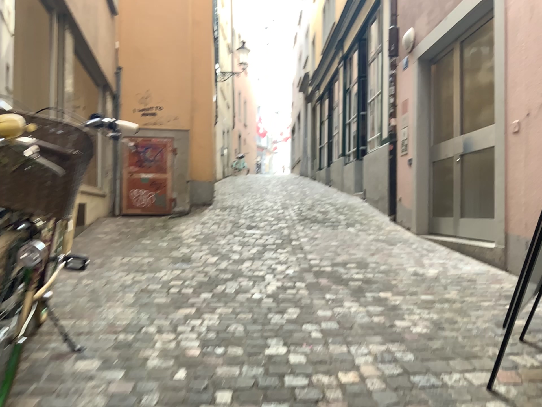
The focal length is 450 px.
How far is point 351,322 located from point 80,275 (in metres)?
2.05

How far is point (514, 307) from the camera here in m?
1.94

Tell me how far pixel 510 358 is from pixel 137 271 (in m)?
2.63

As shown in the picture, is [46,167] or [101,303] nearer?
[46,167]

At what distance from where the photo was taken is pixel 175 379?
188 cm

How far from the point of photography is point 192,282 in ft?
11.0

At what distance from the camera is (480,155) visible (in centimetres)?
419

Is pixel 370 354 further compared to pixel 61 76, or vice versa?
pixel 61 76

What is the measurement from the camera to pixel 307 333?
2416 mm

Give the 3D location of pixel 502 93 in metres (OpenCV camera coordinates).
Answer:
(1.94, -0.91, 3.74)

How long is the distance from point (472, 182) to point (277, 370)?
10.7 feet

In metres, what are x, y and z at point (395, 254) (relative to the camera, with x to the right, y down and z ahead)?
(1.25, 0.49, 4.40)

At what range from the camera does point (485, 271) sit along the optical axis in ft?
12.1

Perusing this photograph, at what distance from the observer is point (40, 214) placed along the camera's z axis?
1361 millimetres

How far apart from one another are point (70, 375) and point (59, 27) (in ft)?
11.0

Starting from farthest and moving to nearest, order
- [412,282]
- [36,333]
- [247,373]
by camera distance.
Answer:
[412,282], [36,333], [247,373]

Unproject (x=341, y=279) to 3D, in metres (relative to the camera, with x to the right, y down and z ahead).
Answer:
(0.57, 0.59, 3.50)

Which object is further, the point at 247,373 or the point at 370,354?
the point at 370,354

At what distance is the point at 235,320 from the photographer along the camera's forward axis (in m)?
2.58

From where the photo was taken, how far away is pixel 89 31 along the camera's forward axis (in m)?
4.89

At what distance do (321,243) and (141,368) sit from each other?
3060 mm

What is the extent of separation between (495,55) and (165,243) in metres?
3.56

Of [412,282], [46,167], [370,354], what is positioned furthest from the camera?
[412,282]
